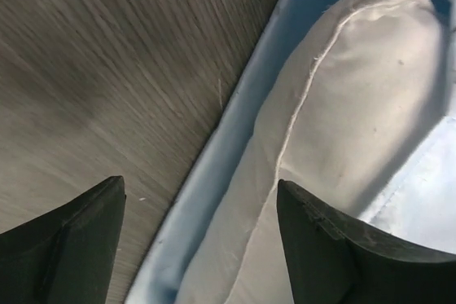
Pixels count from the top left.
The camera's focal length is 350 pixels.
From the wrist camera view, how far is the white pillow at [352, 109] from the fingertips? 70 mm
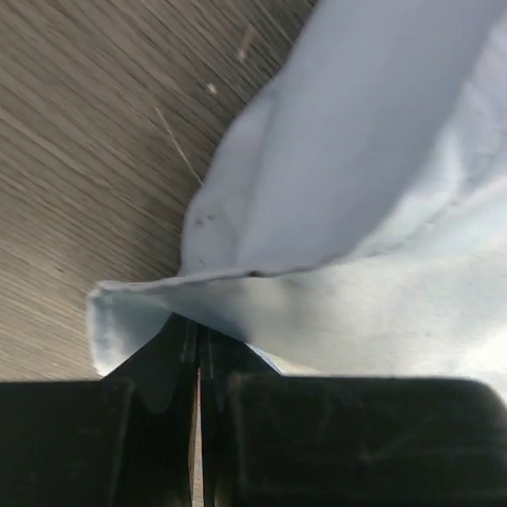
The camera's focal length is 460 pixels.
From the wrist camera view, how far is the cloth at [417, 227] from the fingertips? 84 mm
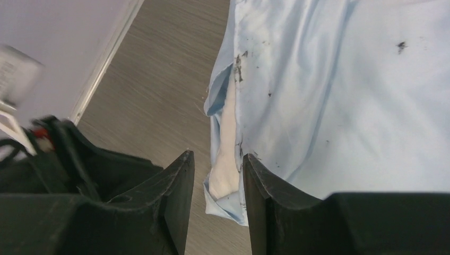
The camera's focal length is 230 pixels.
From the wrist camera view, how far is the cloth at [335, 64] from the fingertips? 147 mm
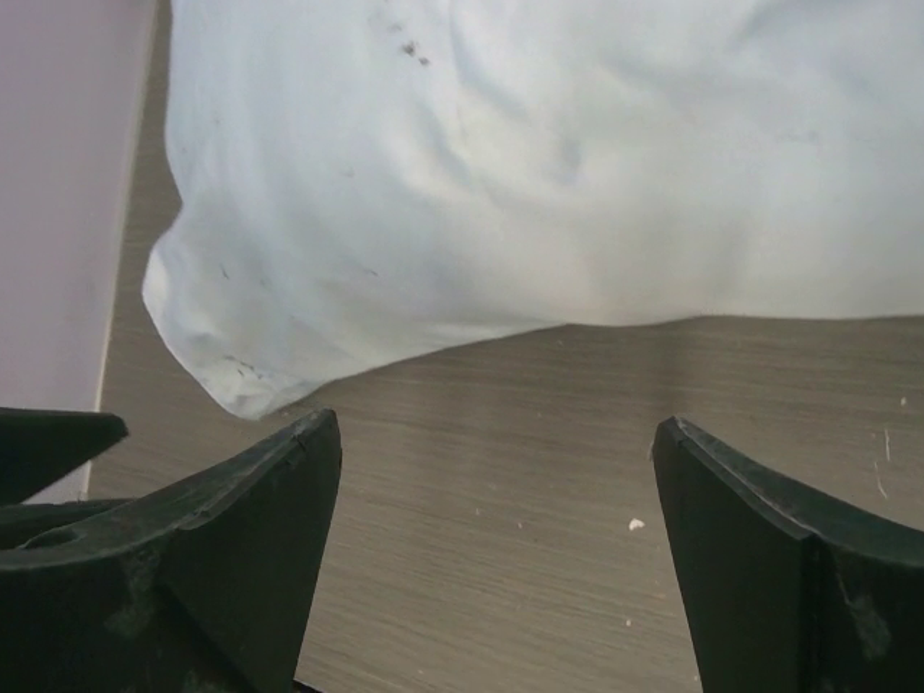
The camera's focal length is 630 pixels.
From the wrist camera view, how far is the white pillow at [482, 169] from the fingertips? 159 mm
